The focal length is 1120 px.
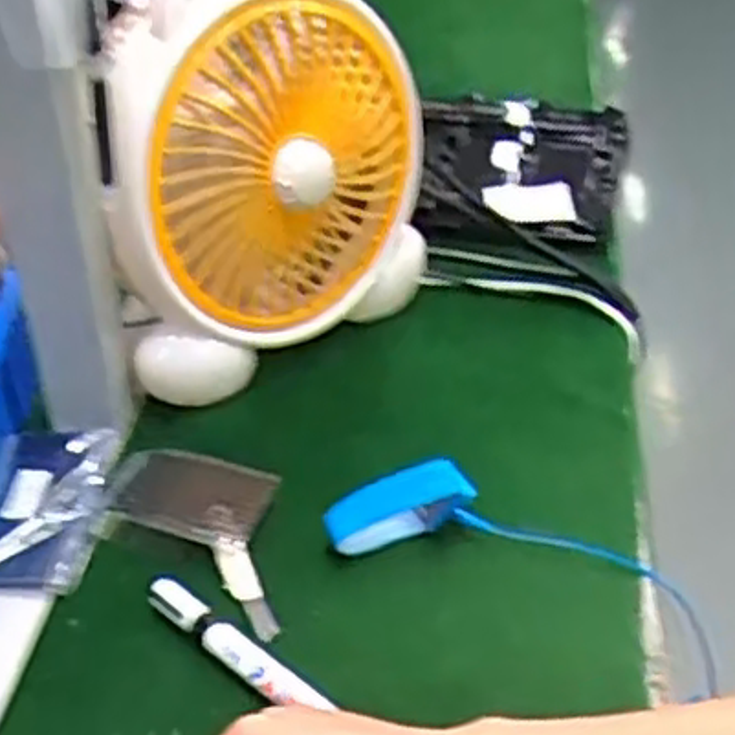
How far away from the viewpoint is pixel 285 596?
552 mm

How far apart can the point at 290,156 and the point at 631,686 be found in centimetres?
33.6

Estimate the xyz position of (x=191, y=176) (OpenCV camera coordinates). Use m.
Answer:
(-0.095, -0.102, 0.620)

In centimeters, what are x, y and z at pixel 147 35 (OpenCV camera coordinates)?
(-11.1, -16.7, 58.9)

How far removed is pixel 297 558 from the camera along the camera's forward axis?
0.575m

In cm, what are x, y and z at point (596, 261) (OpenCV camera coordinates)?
(16.5, -7.6, 81.8)

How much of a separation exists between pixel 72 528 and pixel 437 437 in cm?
21.2

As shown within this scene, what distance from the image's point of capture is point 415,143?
28.40 inches

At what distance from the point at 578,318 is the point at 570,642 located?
29.1cm

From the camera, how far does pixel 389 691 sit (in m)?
0.502

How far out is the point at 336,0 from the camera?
63.6cm

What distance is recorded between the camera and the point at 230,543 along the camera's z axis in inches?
22.43

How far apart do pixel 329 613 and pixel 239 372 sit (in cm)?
20.1

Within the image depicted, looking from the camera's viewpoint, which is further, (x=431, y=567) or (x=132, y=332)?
(x=132, y=332)

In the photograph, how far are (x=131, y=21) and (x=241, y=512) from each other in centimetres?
26.6

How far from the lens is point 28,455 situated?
2.010 feet

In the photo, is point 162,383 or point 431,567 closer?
point 431,567

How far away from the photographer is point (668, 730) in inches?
16.88

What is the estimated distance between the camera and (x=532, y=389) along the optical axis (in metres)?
0.695

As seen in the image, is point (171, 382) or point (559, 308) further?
point (559, 308)

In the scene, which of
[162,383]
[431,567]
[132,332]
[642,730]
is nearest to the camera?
[642,730]

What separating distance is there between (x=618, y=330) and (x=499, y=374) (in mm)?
94

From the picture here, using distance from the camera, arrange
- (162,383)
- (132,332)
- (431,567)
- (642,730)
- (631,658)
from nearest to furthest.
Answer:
(642,730)
(631,658)
(431,567)
(162,383)
(132,332)
